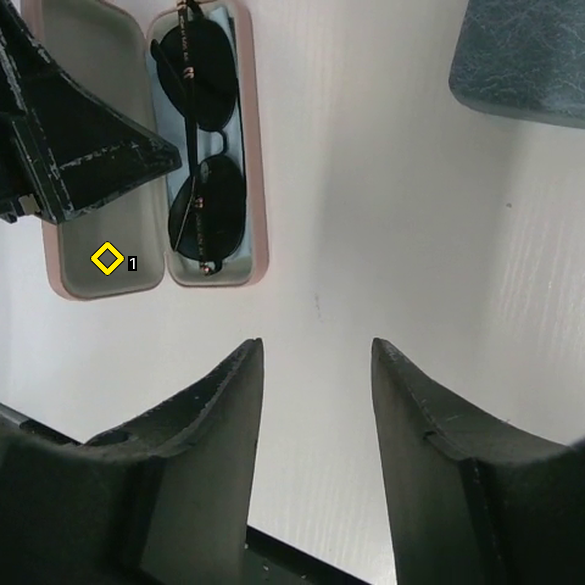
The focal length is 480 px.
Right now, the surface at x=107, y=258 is 6.6 in from the gripper tips.
